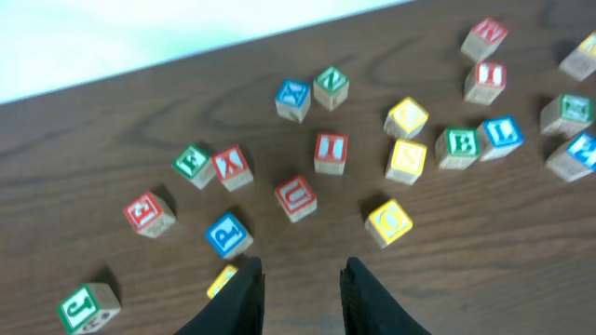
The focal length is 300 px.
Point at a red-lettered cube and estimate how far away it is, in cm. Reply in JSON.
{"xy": [235, 175], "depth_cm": 29.7}
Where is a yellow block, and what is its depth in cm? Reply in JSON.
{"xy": [389, 220], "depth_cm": 27.0}
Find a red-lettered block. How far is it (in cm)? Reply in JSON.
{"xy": [294, 194], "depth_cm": 28.5}
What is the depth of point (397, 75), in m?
0.36
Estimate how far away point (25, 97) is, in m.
0.39
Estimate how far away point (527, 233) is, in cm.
28.8
